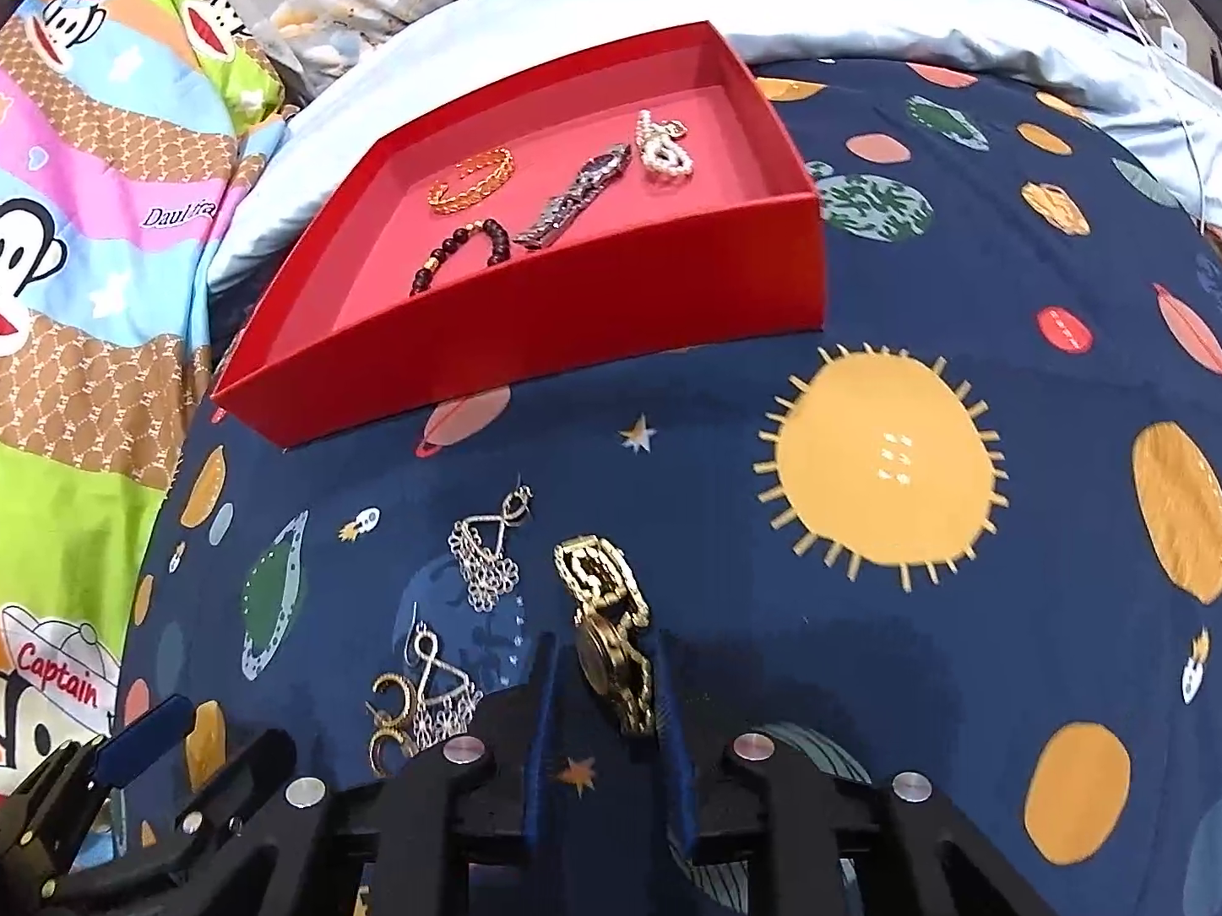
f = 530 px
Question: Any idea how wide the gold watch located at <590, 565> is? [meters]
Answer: Around 0.017 meters.

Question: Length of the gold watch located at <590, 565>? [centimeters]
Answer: Around 5.2 centimeters.

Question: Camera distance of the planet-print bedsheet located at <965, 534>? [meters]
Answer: Around 0.109 meters.

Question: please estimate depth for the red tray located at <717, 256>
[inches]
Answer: Around 4.8 inches.

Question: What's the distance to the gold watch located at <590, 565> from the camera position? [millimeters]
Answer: Around 131 millimeters.

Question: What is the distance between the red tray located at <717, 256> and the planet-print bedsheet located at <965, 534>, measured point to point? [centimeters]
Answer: Around 9.5 centimeters.

